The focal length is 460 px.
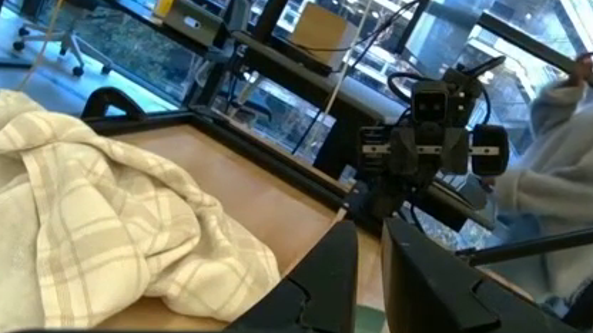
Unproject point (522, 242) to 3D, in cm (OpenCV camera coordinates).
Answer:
(36.2, 12.2, 71.6)

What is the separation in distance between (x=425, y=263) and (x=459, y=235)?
0.990 m

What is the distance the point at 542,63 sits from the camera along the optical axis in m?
3.073

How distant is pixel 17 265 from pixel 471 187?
0.989 m

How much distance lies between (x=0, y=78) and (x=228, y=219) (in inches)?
115.30

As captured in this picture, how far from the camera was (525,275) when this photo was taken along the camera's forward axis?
2.663ft

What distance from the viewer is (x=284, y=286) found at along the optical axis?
0.072m

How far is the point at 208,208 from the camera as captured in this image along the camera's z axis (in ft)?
1.580

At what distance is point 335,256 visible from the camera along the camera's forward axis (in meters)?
0.083

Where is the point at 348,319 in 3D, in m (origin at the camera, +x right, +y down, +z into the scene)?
(0.008, 0.024, 0.071)

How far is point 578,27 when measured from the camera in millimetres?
2970

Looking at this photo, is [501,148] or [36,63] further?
[36,63]

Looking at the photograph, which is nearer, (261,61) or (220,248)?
(220,248)

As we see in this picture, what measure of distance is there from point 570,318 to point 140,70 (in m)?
3.515

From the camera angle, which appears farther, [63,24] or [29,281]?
[63,24]

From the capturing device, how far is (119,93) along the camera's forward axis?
66.4 centimetres

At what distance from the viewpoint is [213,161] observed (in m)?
0.715

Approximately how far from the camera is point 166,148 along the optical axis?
670 millimetres

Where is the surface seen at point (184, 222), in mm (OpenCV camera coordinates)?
(-100, 51, 423)

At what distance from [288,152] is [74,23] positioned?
315.0 centimetres

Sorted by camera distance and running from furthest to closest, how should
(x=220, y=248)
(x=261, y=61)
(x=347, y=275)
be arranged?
1. (x=261, y=61)
2. (x=220, y=248)
3. (x=347, y=275)

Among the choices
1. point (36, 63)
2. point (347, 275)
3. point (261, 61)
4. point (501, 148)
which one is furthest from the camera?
point (36, 63)

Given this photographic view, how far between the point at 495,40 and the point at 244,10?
68.39 inches
